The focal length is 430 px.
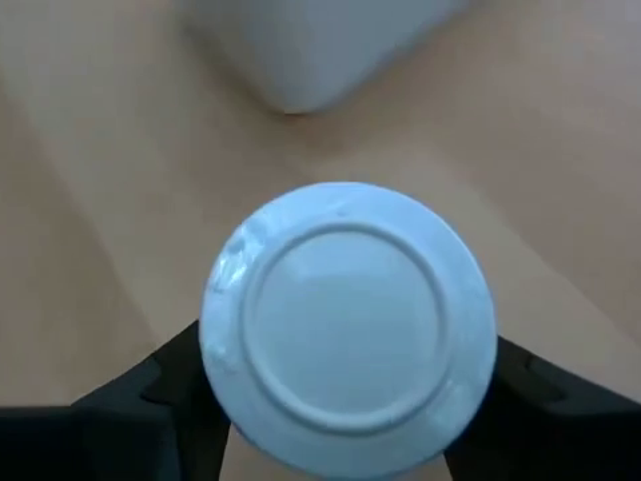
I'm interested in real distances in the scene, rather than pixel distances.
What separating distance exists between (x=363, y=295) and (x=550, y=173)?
0.477ft

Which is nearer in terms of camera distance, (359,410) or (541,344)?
(359,410)

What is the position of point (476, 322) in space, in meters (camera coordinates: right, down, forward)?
(0.024, 0.013, 0.069)

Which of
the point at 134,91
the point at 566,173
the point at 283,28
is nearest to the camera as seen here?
the point at 283,28

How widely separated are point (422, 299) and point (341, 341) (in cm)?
1.4

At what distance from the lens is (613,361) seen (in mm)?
156

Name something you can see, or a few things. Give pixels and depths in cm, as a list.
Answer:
- white-topped jar (347, 328): 6.7 cm

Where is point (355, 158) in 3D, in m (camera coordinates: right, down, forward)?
(0.015, -0.036, 0.194)

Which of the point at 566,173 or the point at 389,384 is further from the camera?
the point at 566,173

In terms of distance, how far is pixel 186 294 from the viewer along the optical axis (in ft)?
0.60

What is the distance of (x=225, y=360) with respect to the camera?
67 millimetres

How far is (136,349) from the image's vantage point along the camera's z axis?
0.582ft

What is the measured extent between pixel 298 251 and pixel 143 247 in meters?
0.14

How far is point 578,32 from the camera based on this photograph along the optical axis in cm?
19.9

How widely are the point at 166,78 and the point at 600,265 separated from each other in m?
0.21

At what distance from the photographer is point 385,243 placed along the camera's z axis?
0.231 feet

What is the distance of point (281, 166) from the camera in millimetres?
197

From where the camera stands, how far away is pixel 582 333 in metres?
0.16
